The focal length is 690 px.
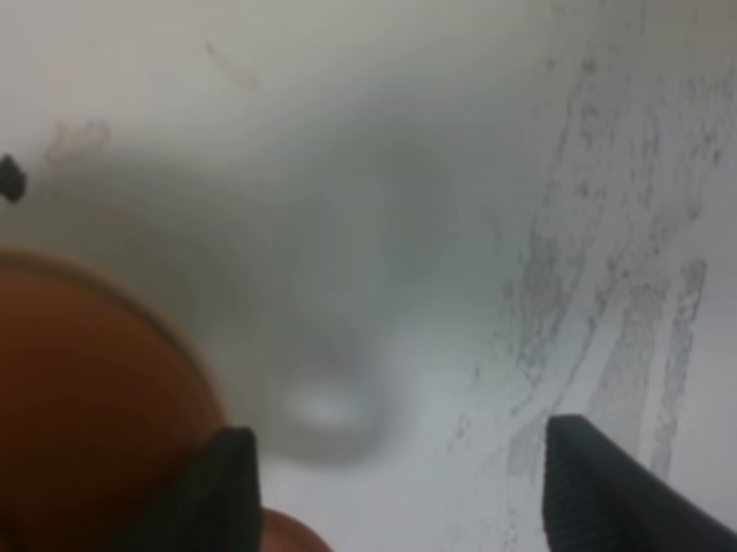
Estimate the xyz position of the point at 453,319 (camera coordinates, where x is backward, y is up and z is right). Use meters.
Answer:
(-0.168, -0.009, 0.021)

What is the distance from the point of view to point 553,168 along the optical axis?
16.6 cm

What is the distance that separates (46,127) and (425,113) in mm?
85

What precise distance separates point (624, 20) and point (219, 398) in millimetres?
130

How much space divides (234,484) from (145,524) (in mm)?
19

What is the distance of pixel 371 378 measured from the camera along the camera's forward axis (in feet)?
0.55

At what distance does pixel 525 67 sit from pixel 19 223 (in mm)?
121

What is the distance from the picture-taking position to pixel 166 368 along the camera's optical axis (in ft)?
0.49

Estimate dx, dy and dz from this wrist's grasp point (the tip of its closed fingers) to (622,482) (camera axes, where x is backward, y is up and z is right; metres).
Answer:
(0.028, 0.004, 0.029)

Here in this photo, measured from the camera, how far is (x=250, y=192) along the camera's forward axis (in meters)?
0.16

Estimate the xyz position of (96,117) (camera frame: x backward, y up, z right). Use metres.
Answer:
(-0.156, 0.036, -0.060)

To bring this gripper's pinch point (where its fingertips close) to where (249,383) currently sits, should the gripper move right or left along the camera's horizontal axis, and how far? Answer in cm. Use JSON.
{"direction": "left", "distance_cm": 3.3}

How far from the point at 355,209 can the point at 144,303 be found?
2.10 inches

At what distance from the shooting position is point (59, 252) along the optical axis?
6.24 inches

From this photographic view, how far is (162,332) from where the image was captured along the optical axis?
0.517 ft

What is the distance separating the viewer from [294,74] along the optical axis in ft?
0.52

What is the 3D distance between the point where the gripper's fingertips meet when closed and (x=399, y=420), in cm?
5.0

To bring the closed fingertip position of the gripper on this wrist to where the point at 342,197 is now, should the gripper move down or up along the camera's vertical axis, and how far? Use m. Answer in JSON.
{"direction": "up", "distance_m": 0.050}

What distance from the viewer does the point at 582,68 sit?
164mm

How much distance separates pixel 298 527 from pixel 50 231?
9.1 centimetres

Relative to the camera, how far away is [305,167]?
16.1 centimetres

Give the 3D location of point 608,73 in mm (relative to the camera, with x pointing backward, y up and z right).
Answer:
(-164, 49, 57)
